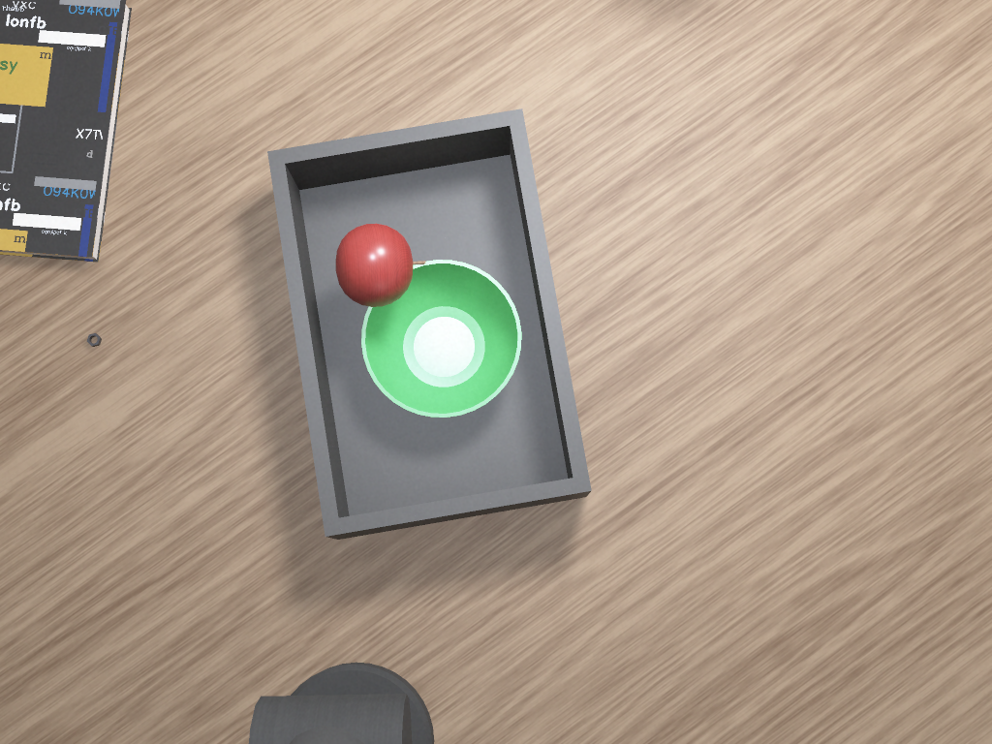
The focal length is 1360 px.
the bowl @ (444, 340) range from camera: 1092 mm
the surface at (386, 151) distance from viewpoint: 1059 mm
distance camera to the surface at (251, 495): 1082 mm
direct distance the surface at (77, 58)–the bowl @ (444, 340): 386 mm
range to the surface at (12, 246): 1098 mm
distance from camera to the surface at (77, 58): 1122 mm
